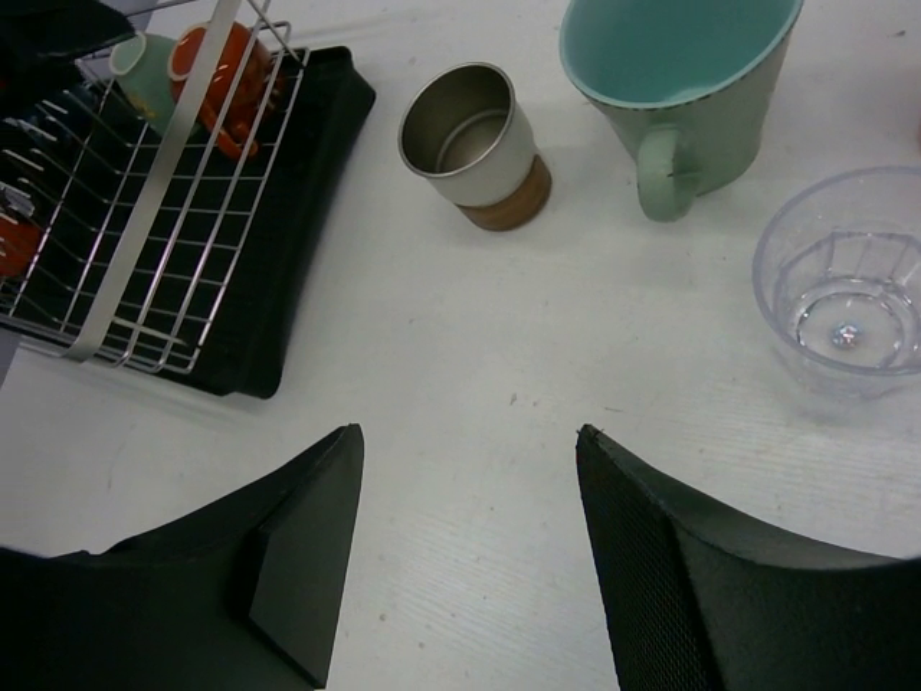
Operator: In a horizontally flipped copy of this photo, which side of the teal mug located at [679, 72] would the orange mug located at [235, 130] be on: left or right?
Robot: right
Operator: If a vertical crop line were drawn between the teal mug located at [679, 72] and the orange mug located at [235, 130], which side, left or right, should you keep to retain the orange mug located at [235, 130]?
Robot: left
